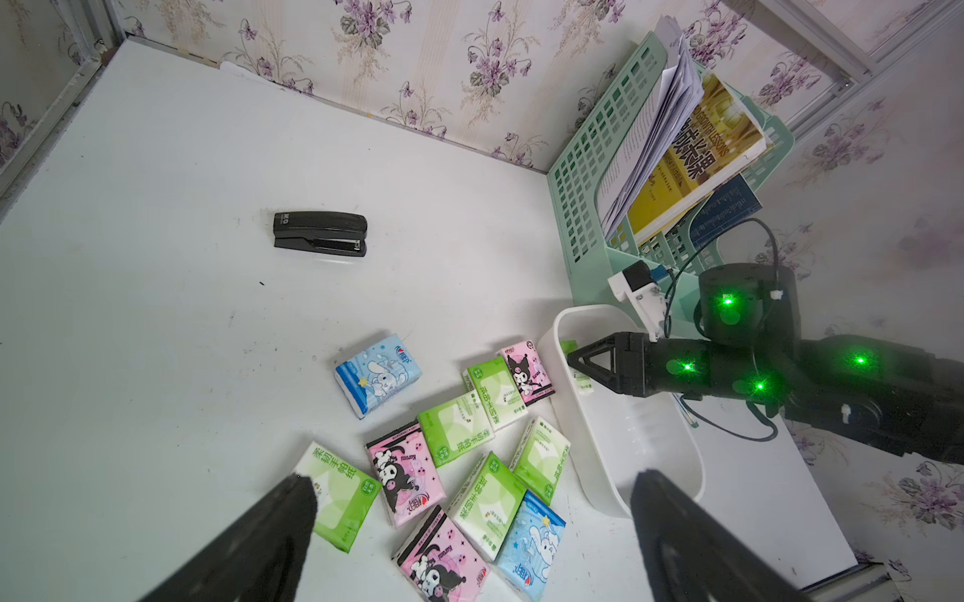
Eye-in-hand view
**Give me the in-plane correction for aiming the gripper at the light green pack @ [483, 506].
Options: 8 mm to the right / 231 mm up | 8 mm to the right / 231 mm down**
8 mm to the right / 231 mm down

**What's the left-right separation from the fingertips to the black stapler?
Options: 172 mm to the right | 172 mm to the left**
172 mm to the left

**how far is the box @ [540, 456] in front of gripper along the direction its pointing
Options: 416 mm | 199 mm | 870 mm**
199 mm

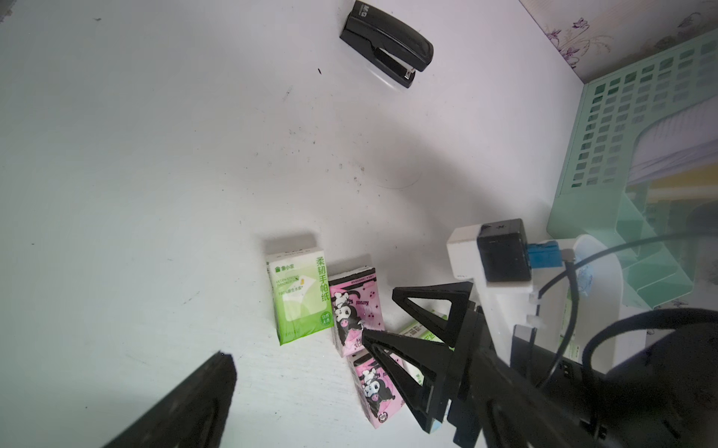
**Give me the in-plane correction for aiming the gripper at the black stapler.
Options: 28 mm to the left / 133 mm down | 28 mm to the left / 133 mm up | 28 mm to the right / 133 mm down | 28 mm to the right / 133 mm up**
28 mm to the right / 133 mm up

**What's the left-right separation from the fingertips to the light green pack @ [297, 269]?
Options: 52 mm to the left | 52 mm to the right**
52 mm to the left

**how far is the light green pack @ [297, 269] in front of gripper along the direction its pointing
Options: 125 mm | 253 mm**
125 mm

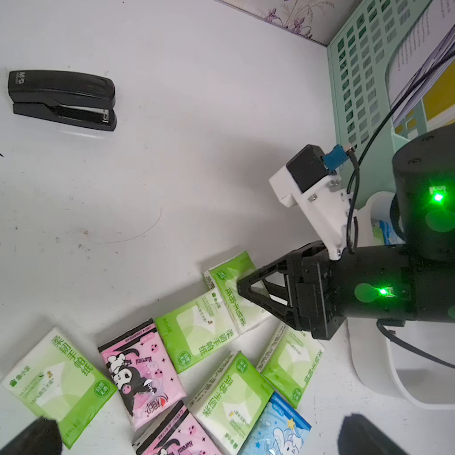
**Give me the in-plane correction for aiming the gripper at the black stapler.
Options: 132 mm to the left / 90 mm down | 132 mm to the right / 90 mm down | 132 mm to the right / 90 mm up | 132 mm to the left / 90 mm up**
132 mm to the left / 90 mm up

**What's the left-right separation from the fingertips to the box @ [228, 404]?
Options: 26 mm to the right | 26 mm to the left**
26 mm to the right

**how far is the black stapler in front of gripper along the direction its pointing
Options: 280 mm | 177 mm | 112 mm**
280 mm

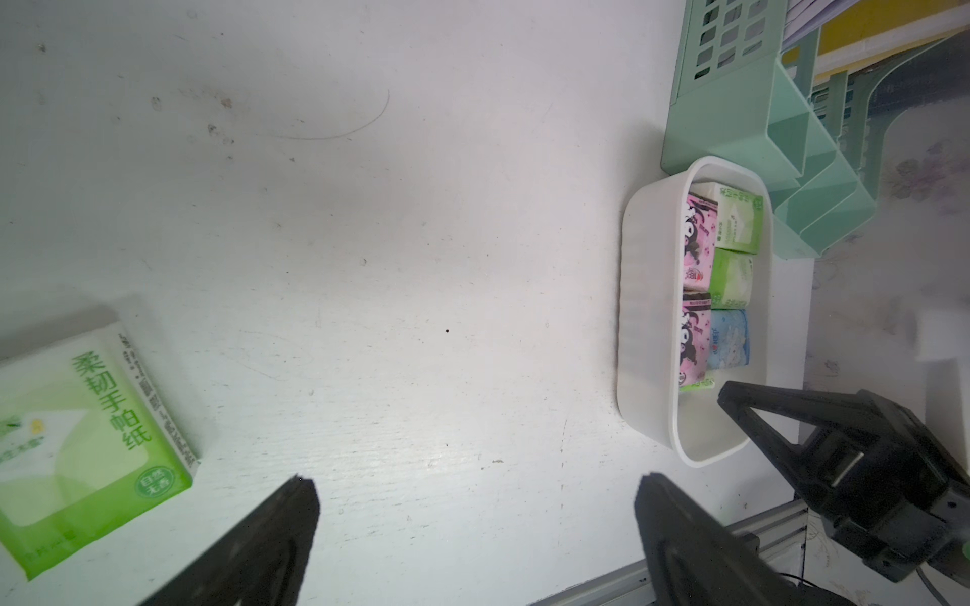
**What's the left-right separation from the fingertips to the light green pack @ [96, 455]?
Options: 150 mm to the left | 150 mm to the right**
150 mm to the left

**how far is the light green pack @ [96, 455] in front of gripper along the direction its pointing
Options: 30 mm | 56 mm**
30 mm

